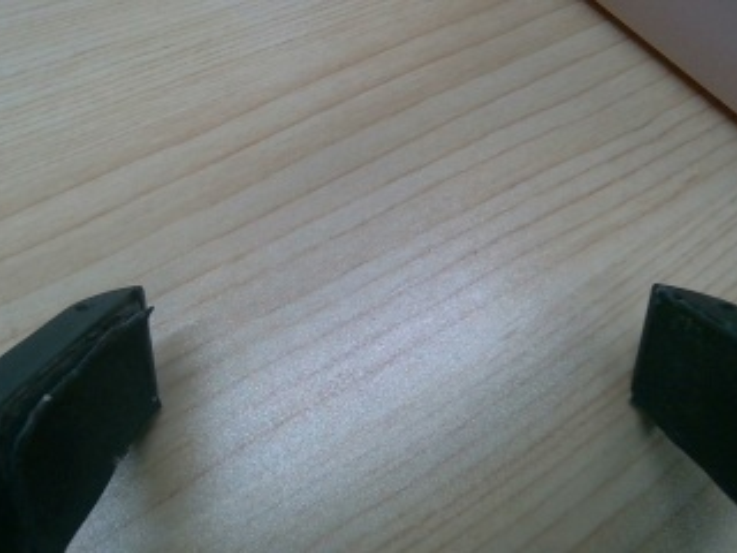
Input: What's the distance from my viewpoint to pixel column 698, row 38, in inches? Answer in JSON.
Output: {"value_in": 5.3}
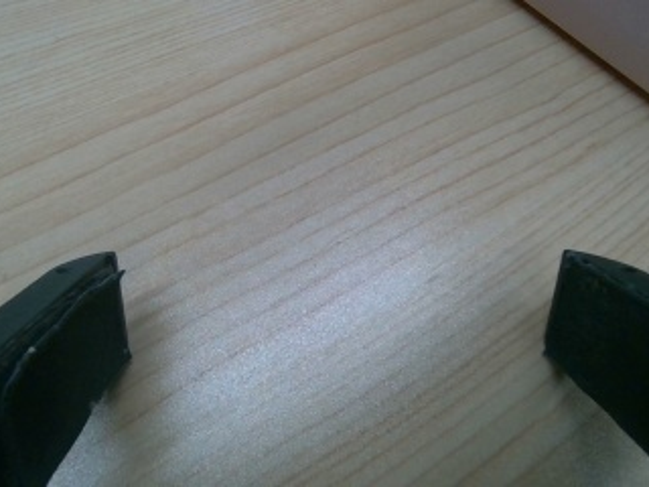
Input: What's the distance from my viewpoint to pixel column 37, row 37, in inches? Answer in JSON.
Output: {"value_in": 5.5}
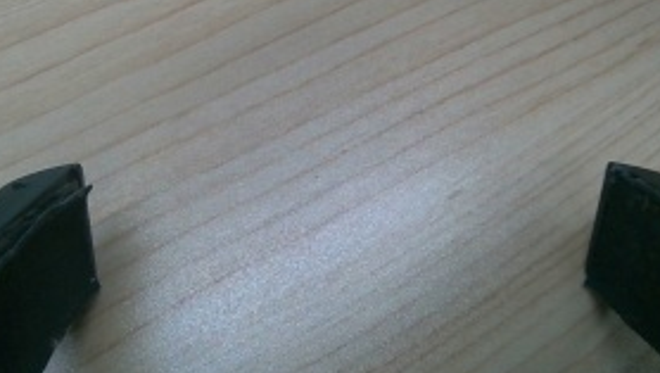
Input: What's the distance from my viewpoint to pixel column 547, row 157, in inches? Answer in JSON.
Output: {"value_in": 4.7}
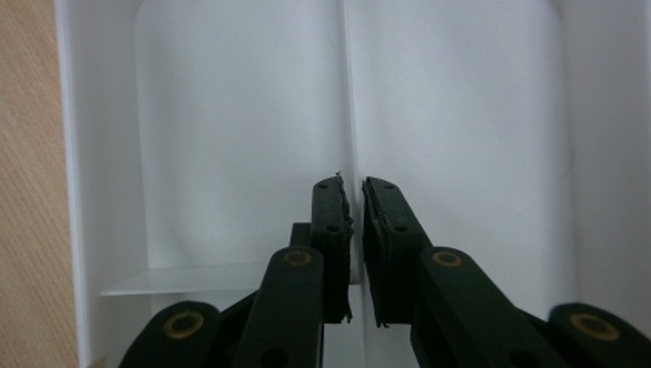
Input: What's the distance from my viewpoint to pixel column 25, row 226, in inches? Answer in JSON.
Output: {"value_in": 4.9}
